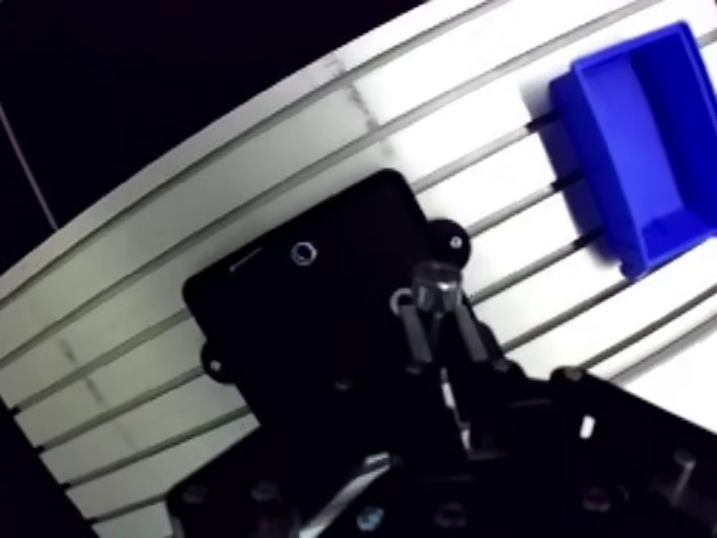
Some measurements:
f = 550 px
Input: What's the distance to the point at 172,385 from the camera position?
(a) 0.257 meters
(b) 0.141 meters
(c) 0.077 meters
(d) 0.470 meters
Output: (d) 0.470 meters
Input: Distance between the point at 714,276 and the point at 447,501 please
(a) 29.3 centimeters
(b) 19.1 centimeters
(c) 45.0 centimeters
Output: (c) 45.0 centimeters
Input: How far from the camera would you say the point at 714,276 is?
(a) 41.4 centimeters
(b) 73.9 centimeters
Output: (a) 41.4 centimeters
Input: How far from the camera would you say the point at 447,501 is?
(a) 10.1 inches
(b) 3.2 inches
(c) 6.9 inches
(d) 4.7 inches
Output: (b) 3.2 inches
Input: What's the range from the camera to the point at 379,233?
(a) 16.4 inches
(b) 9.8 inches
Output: (a) 16.4 inches
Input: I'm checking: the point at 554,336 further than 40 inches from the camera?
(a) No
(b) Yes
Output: (a) No
